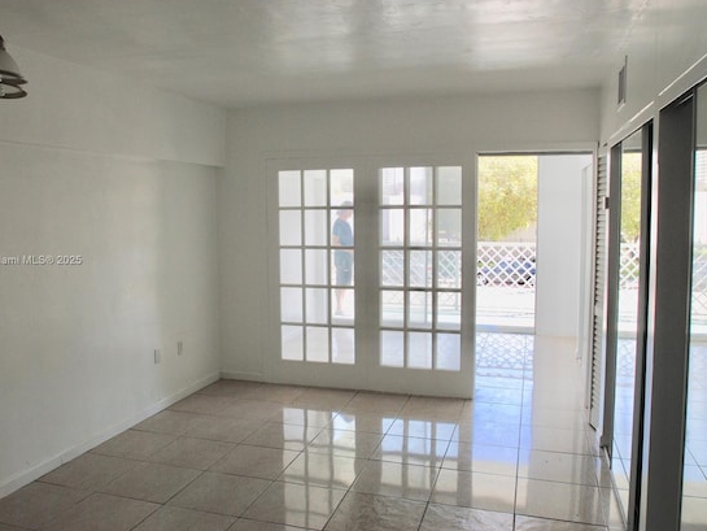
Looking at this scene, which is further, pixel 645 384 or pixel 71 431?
pixel 71 431

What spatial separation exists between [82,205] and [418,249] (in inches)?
104

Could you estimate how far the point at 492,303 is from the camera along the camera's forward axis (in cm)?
937

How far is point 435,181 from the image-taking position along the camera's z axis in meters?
5.00

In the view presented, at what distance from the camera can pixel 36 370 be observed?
11.6ft

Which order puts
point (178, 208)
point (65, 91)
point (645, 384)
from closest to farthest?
point (645, 384) < point (65, 91) < point (178, 208)

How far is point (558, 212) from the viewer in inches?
304

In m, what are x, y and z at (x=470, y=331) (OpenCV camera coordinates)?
(0.96, 0.55, 5.03)

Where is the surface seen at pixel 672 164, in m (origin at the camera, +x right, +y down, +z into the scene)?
(1.22, -0.39, 2.35)

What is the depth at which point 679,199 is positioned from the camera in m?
2.32

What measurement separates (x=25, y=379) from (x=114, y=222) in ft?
4.10

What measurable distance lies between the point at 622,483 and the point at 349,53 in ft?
9.40

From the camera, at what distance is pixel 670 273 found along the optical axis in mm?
2339

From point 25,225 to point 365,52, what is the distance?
2230 millimetres

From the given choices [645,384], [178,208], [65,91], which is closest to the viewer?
[645,384]

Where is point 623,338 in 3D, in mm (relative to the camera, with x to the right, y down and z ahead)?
(1474, 397, 3355)

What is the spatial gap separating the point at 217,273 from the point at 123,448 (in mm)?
1987

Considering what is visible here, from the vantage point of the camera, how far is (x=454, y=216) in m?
5.01

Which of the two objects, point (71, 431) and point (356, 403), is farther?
point (356, 403)

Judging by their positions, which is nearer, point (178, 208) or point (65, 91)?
point (65, 91)

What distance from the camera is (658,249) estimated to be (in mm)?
2384

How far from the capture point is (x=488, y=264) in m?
9.64

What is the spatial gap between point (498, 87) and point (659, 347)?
2762mm
